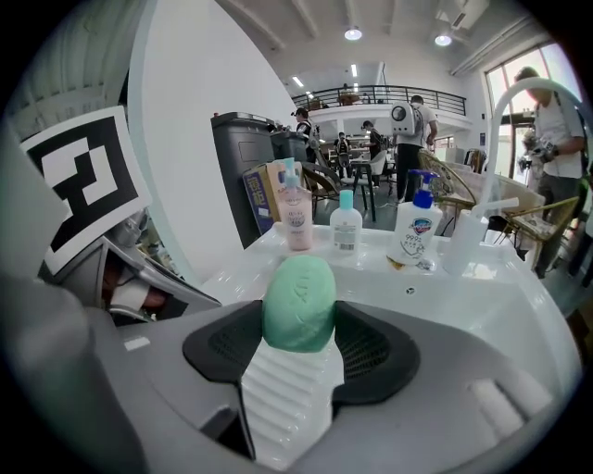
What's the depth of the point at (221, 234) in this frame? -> around 0.519 meters
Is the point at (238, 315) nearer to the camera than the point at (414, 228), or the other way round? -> the point at (238, 315)
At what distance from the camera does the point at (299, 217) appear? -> around 0.284 meters
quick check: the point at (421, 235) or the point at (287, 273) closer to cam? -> the point at (287, 273)
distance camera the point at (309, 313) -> around 0.087 meters
